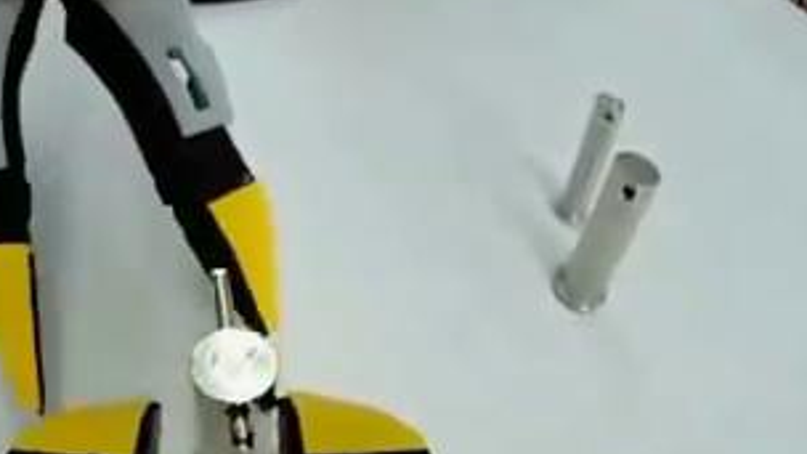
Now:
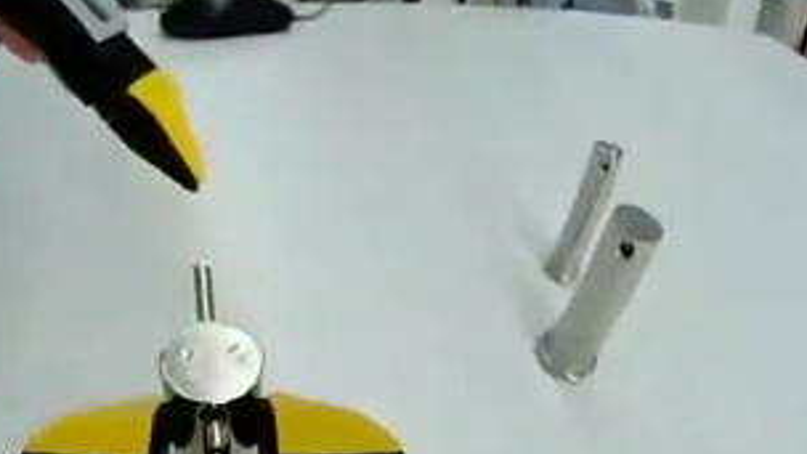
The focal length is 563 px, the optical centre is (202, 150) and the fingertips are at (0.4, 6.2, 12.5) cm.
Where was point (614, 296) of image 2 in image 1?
[619, 234]
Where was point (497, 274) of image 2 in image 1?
[508, 217]
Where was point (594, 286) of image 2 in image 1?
[600, 226]
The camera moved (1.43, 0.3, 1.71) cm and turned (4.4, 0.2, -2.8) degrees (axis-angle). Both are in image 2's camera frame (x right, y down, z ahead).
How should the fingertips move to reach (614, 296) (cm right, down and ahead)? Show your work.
Same point in image 1: (619, 234)
Lens distortion: too large to triangulate
Depth ≈ 13.8 cm
Right of the camera ≈ 13.0 cm
Down from the camera ≈ 4.6 cm
From the fingertips = (right, down, depth) - fingertips = (13.0, 4.6, 13.8) - (0.4, 6.2, 12.5) = (12.6, -1.6, 1.3) cm
Would the fingertips close on that exact spot? no
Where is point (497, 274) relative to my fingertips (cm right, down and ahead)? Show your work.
Same point in image 1: (508, 217)
Lens distortion: too large to triangulate
Depth ≈ 20.8 cm
Right of the camera ≈ 12.3 cm
Down from the camera ≈ 5.2 cm
From the fingertips = (right, down, depth) - fingertips = (12.3, 5.2, 20.8) - (0.4, 6.2, 12.5) = (11.9, -1.0, 8.3) cm
Would the fingertips close on that exact spot? no
